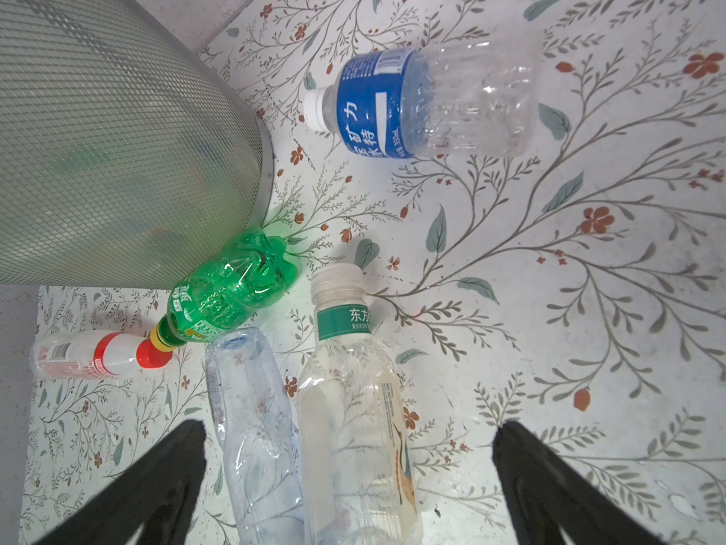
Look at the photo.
Suppose two grippers wait at opposite side edges of the image. Which one, left or right, has the longer reach to the green bottle at 244,280?

right

Which half of the picture (right or left) would you mask so that the green bottle at 244,280 stays visible?

right

